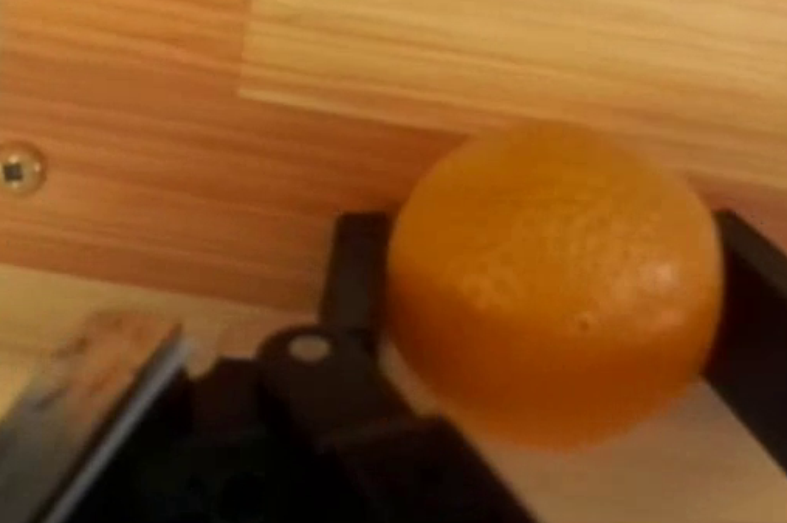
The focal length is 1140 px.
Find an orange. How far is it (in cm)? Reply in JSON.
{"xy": [553, 265], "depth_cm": 13.8}
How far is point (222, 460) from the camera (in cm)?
11.4
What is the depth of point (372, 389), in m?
0.115
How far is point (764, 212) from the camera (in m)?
0.174
